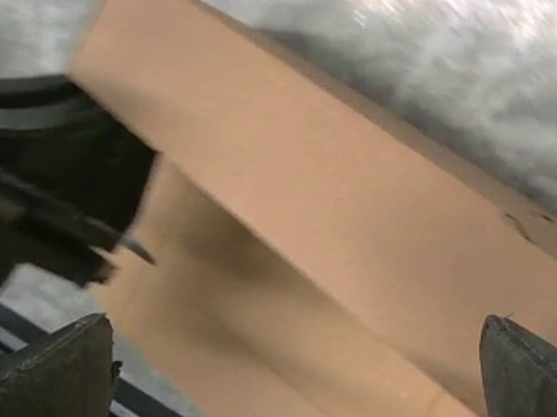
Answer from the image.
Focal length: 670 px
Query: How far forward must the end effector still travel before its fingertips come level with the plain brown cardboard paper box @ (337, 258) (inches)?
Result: 1.9
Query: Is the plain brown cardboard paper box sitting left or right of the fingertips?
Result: right
